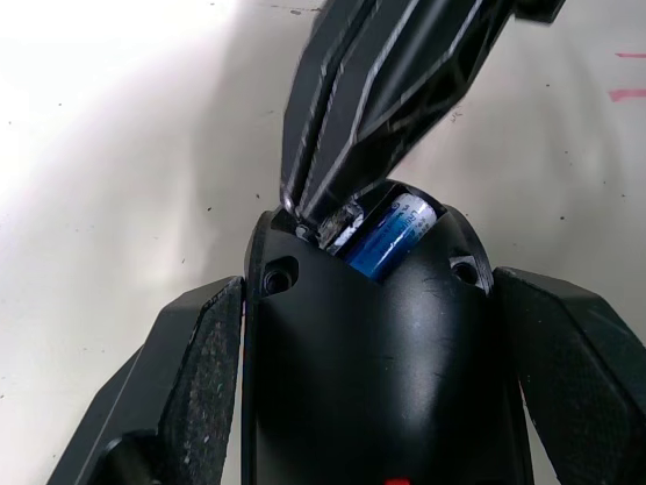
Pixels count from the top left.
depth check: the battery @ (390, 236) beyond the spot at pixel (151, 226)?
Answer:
No.
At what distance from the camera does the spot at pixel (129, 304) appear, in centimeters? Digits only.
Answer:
12.0
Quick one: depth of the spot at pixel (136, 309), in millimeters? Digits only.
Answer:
119
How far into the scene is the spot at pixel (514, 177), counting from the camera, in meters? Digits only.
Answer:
0.151
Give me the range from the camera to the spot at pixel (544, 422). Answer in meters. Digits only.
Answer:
0.079
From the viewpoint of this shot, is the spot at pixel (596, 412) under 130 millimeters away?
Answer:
Yes.
